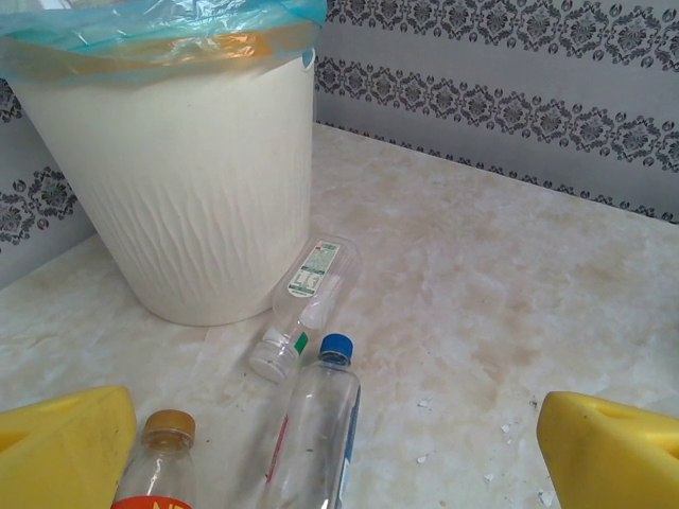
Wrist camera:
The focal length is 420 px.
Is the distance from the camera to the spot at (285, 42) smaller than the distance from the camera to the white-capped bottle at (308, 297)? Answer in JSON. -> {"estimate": true}
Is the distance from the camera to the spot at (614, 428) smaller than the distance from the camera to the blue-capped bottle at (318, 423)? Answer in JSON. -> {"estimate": true}
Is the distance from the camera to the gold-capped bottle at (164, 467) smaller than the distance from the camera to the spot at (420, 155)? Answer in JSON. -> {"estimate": true}
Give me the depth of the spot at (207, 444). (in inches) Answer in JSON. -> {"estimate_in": 14.1}
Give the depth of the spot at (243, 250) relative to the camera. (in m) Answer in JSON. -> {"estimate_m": 0.393}
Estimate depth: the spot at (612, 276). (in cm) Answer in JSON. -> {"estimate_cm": 50.2}
